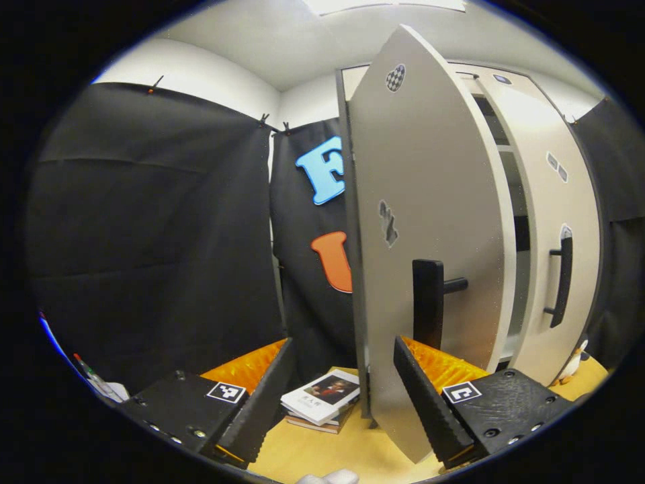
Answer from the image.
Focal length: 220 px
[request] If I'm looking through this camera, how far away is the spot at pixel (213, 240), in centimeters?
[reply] approximately 75.2 cm
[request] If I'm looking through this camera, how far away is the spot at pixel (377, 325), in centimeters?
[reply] approximately 29.4 cm
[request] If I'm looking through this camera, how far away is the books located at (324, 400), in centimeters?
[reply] approximately 45.6 cm
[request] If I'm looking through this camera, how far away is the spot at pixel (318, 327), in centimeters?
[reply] approximately 96.2 cm
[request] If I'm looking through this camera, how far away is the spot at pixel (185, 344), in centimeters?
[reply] approximately 59.0 cm
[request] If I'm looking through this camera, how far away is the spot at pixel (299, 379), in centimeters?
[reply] approximately 99.6 cm
